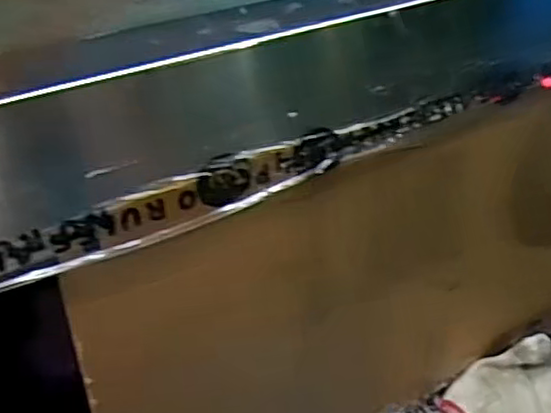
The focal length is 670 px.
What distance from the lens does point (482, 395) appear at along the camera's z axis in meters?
0.637

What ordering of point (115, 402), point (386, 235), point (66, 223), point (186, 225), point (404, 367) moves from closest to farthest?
point (66, 223) < point (186, 225) < point (115, 402) < point (386, 235) < point (404, 367)

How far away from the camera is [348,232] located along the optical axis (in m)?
0.456

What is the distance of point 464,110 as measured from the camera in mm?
446

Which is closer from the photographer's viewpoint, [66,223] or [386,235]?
[66,223]

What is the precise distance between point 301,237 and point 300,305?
0.208 ft

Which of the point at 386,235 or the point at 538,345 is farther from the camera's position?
the point at 538,345

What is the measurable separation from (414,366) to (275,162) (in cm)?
31.7

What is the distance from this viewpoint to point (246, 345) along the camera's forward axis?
1.475 feet

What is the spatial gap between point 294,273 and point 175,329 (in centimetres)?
8.4

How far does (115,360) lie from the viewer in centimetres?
40.3

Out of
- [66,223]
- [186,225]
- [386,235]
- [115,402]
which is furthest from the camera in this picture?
[386,235]

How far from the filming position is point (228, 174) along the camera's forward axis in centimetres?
37.5

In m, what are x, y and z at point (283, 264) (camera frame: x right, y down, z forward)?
(0.006, 0.036, 0.428)

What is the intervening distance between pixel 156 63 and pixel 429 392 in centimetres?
46.0

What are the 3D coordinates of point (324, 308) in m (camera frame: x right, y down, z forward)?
(0.036, 0.073, 0.486)

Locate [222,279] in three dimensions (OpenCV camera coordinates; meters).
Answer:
(-0.031, 0.043, 0.404)

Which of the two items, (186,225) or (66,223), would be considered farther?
(186,225)

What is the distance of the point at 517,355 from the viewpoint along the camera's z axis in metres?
0.644

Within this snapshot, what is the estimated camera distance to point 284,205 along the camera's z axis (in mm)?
405

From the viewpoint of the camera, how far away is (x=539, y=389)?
0.649 m

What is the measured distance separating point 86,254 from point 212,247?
0.070 m

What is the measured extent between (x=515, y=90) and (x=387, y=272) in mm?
167
